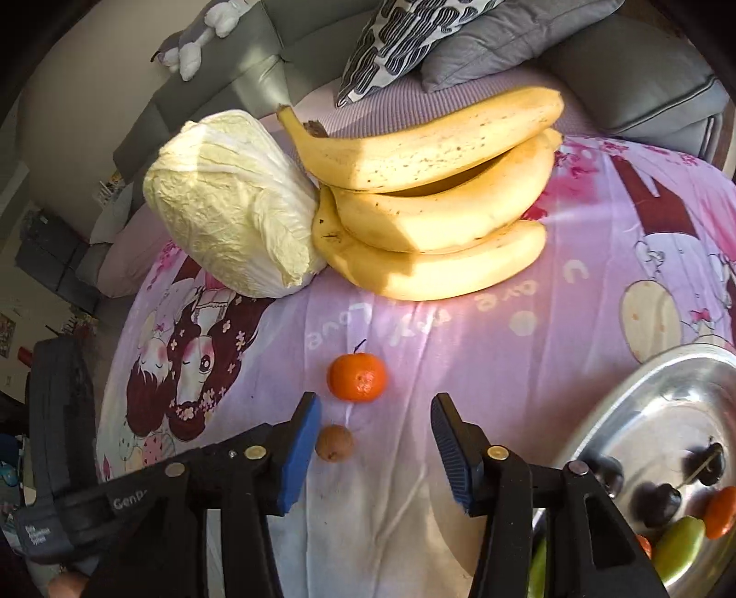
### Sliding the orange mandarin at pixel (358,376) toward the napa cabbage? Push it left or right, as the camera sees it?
Left

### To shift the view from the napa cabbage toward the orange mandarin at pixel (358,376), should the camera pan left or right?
Right

